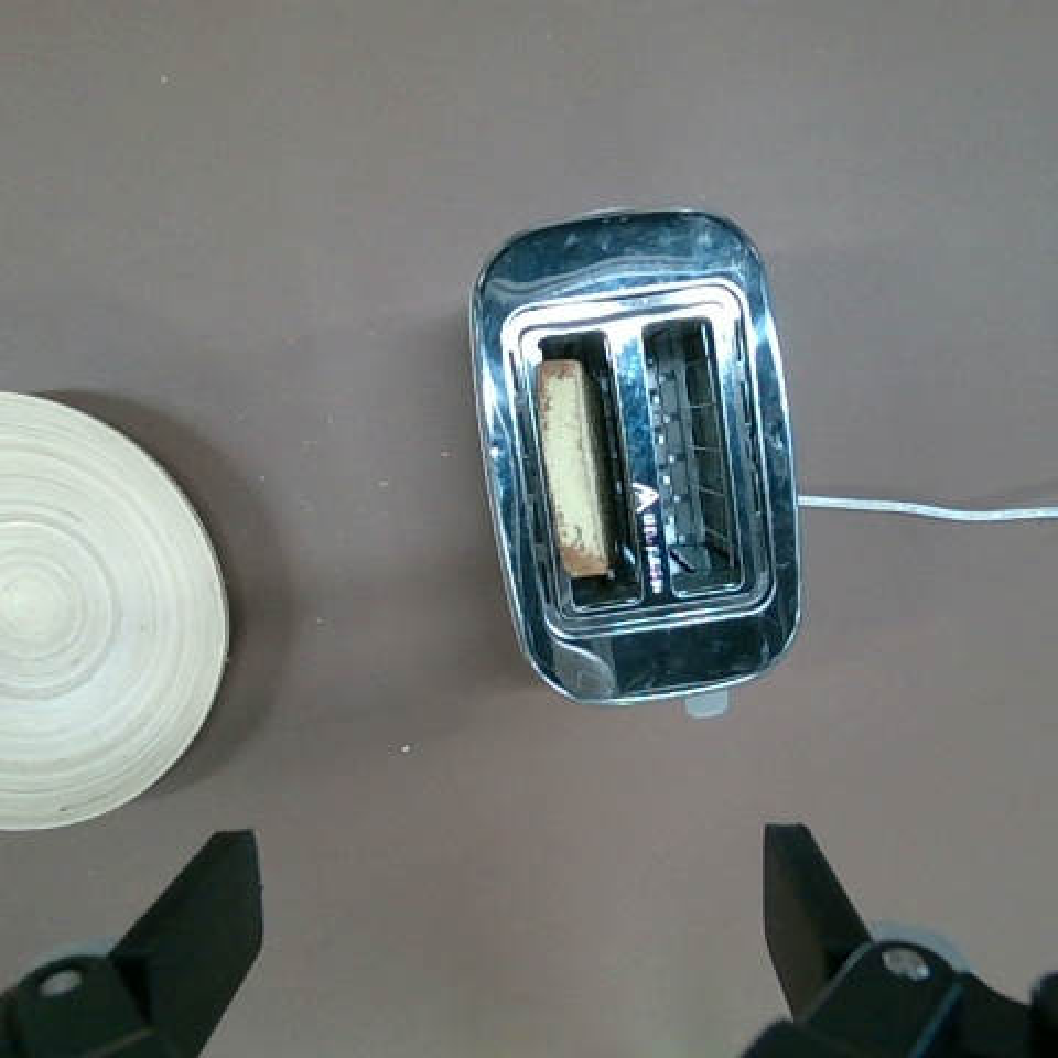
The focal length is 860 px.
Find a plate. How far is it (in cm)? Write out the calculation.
Location: (42, 589)
Endpoints: (44, 400), (44, 827)
Size in the image = 827 - 400 = 427 px
Actual size ≈ 29.6 cm
Distance = focal length × actual size / size in the image = 860 × 29.6 / 427 = 59.6 cm
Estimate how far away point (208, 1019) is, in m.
0.13
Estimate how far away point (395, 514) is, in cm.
60.6
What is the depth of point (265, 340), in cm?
58.8
